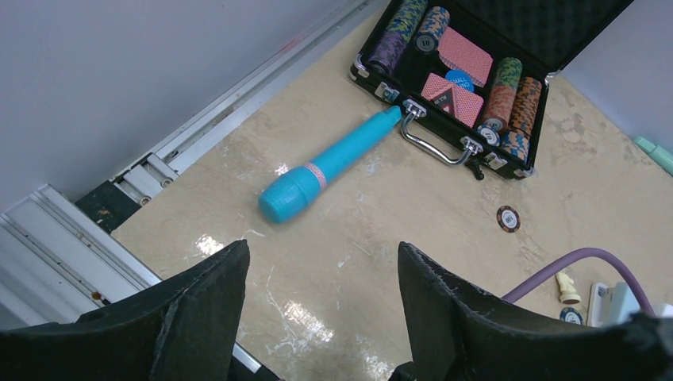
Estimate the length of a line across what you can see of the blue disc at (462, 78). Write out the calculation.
Physical size ≈ 4.3 cm
Edge pixels: (448, 72), (473, 84)
Apparent size = sqrt((473 - 448)^2 + (84 - 72)^2) = 28 px
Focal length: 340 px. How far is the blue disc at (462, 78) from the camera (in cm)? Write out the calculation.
Depth = focal length * physical size / apparent size = 340 * 4.3 / 28 = 52.2 cm
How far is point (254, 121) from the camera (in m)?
0.411
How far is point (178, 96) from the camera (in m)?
0.368
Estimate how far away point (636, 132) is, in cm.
66.5
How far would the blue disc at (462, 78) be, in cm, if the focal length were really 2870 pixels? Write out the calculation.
Depth = focal length * physical size / apparent size = 2870 * 4.3 / 28 = 440.8 cm
